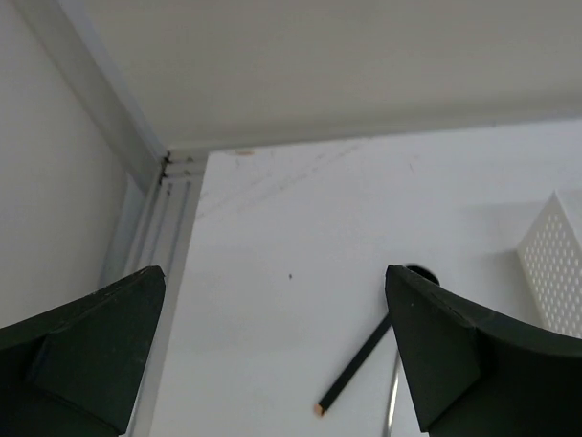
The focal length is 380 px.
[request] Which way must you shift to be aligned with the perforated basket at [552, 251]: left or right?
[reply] right
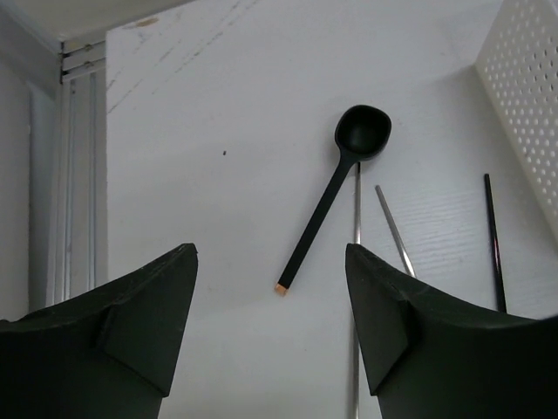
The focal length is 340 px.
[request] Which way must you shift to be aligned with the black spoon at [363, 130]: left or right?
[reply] right
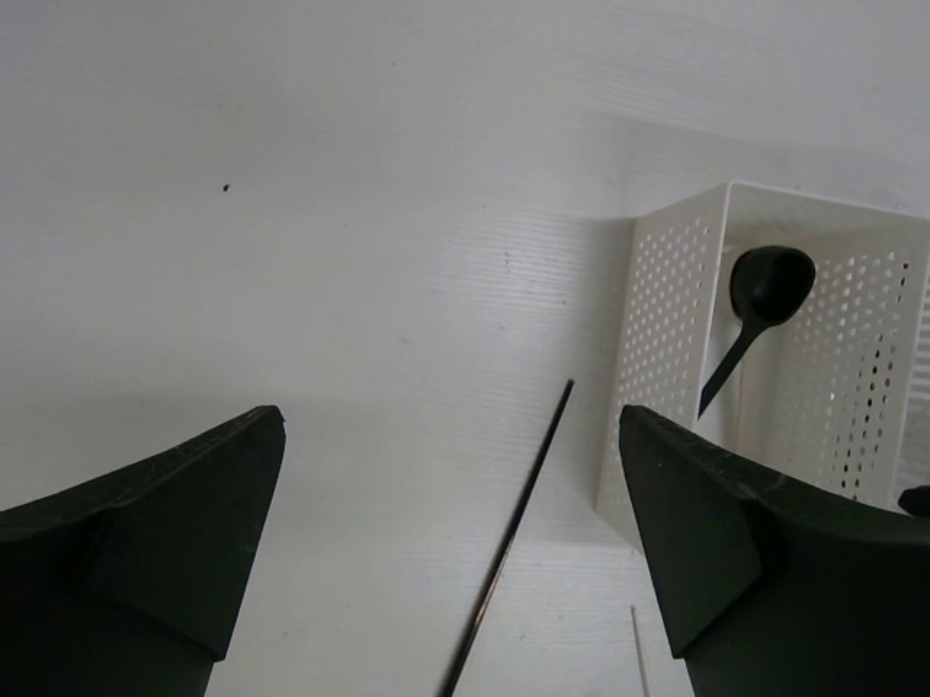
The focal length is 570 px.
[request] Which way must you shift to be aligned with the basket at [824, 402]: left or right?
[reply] right
